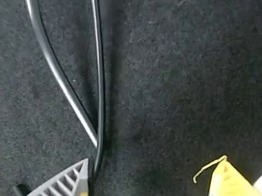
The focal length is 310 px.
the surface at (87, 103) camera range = 151 millimetres
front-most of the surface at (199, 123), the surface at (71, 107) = the surface at (199, 123)
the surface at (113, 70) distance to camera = 147 millimetres
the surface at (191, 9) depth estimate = 137 millimetres
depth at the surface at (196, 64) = 135 millimetres
